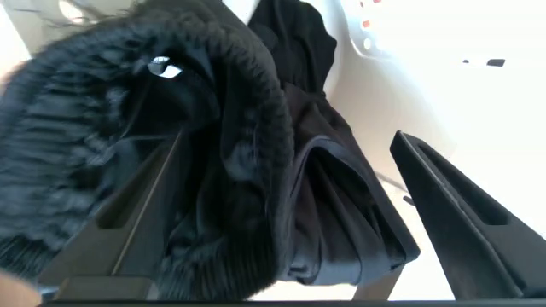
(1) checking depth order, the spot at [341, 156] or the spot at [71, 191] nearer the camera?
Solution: The spot at [71, 191].
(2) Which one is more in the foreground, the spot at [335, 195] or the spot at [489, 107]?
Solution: The spot at [335, 195].
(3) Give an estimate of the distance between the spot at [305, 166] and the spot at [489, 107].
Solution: 21.3 cm.
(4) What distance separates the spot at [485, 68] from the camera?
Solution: 30.2 cm.
